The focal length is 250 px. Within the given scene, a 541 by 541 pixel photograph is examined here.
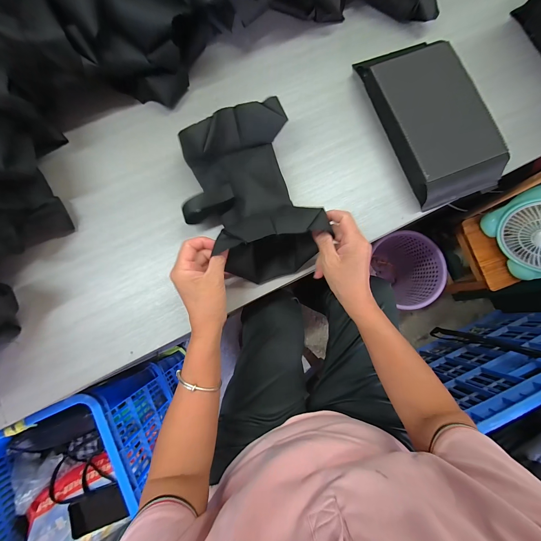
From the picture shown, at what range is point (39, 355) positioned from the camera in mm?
378

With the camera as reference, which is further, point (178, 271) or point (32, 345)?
point (32, 345)

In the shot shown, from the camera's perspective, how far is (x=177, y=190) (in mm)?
424

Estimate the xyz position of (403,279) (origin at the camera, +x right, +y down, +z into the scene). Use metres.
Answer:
(0.590, 0.041, 1.120)

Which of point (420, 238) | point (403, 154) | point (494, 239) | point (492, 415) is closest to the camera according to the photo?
point (403, 154)

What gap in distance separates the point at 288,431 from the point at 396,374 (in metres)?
0.19

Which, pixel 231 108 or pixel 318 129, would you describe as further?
pixel 318 129

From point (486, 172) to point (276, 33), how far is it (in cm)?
44.8

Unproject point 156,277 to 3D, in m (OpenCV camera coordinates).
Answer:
(-0.182, 0.011, 0.403)

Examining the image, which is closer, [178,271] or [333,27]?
[178,271]

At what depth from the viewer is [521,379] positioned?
61.9 centimetres

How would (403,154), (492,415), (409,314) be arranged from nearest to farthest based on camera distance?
1. (403,154)
2. (492,415)
3. (409,314)

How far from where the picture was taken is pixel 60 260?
0.39 meters

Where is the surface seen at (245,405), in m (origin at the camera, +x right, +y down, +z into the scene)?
(-0.045, 0.239, 0.445)

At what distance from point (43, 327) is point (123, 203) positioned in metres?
0.23

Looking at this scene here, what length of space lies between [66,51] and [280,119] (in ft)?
0.97

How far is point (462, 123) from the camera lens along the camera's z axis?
16.72 inches

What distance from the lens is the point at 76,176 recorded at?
418mm

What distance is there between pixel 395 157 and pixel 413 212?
10.4 centimetres

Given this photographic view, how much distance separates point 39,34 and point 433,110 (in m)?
0.58

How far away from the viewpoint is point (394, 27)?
480mm

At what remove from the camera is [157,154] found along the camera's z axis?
1.416 feet

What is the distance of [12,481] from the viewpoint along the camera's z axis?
2.084 ft
